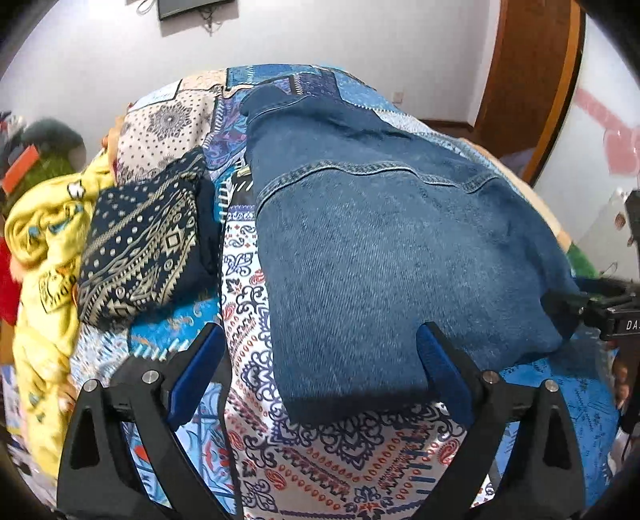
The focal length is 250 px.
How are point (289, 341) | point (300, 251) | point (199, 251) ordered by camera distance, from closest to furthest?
point (289, 341), point (300, 251), point (199, 251)

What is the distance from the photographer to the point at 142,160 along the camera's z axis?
1.184ft

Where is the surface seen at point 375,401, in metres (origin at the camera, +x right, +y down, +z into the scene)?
(0.024, 0.062, 0.090)

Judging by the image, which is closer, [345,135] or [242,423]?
[242,423]

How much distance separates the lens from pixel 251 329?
17.4 cm

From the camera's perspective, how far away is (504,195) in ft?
0.530

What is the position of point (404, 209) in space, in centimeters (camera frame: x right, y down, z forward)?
(5.0, -2.9, 13.9)

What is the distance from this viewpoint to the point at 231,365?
167 millimetres

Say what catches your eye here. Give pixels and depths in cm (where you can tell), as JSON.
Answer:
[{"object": "wooden door", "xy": [528, 64]}, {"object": "yellow garment", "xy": [44, 240]}, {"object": "patchwork bedspread", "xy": [320, 472]}, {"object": "folded navy patterned cloth", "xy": [144, 240], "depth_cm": 22.6}]

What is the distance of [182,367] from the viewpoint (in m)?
0.069

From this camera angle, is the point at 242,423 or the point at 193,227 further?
the point at 193,227

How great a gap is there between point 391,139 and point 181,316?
27.1 cm

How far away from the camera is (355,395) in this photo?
90 millimetres

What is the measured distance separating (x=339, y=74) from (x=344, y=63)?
2.845 feet

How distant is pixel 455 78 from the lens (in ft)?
4.413

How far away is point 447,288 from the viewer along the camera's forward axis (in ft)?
0.366

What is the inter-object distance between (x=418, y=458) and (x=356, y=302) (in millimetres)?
102

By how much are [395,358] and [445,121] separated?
2.267 m
